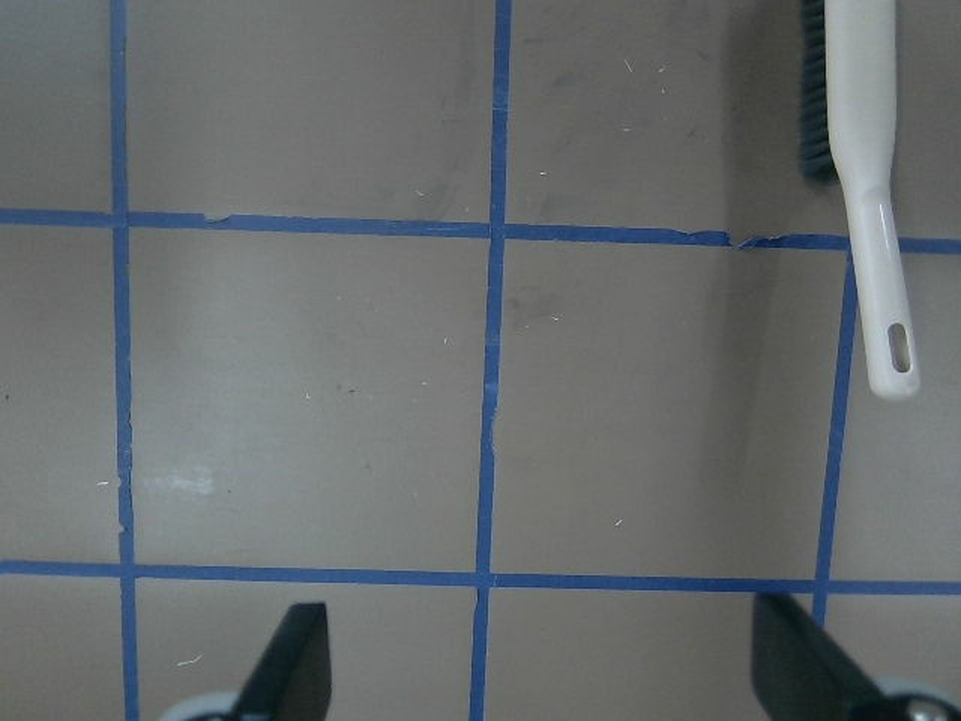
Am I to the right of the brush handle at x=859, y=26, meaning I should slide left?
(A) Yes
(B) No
B
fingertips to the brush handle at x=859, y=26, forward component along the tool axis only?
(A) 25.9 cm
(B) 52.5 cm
A
